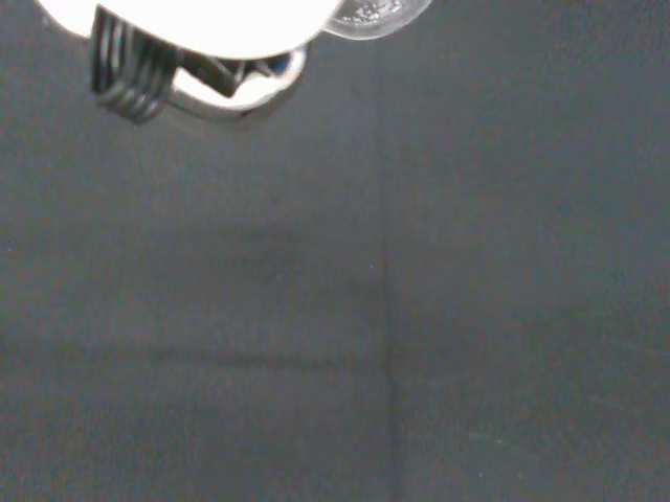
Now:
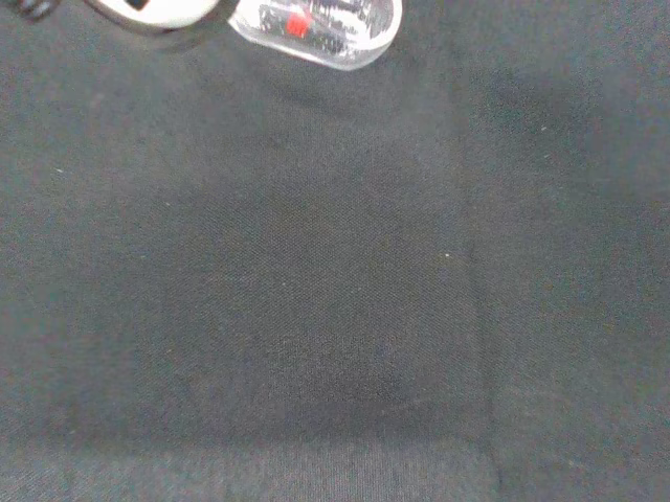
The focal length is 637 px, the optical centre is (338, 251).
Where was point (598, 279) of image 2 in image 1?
[460, 283]
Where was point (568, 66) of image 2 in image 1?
[452, 162]
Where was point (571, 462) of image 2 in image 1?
[437, 381]
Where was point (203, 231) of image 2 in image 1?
[235, 242]
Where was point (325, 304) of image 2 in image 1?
[303, 287]
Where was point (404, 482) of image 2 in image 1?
[342, 385]
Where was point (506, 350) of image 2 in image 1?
[404, 318]
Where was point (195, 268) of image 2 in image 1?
[230, 261]
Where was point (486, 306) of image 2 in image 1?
[395, 294]
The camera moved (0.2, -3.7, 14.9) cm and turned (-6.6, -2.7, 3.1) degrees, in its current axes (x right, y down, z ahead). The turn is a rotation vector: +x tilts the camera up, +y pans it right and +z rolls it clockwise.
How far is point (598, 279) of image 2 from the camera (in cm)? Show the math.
Match in image 1: (460, 283)
Lens distortion: small
Corrected for the turn = (460, 283) rotated by (6.6, 2.7, -3.1) degrees = (491, 202)
Parallax in x = 491 - 598 = -107 px
Pixels from centre = 491 - 338 = 153 px
Depth = (focal length × move right - pixels from centre × move ahead) / parallax = (637 × 0.2 - 153 × 14.9) / (-107) = (127.4 - 2279.7) / (-107) = -2152.3 / (-107) = 20.1 cm
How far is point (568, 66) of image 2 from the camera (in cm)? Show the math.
Match in image 1: (452, 162)
Lens distortion: small
Corrected for the turn = (452, 162) rotated by (6.6, 2.7, -3.1) degrees = (479, 77)
Parallax in x = 479 - 568 = -89 px
Pixels from centre = 479 - 338 = 141 px
Depth = (focal length × move right - pixels from centre × move ahead) / parallax = (637 × 0.2 - 141 × 14.9) / (-89) = (127.4 - 2100.9) / (-89) = -1973.5 / (-89) = 22.2 cm
